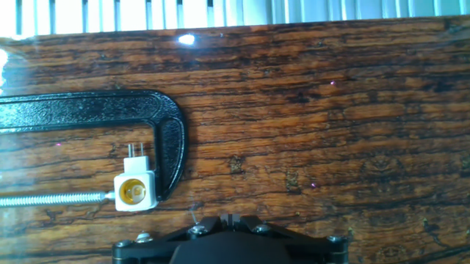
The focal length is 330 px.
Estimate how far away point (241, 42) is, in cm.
44.4
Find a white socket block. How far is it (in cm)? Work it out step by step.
Pixel: (145, 177)
Edges: (115, 192), (154, 190)
Size in the image = sqrt((154 - 115)^2 + (192 - 190)^2) = 39 px
True size: about 4.2 cm
Depth = focal length * true size / size in the image = 330 * 4.2 / 39 = 35.5 cm
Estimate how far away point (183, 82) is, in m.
0.43
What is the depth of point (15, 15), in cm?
42.0
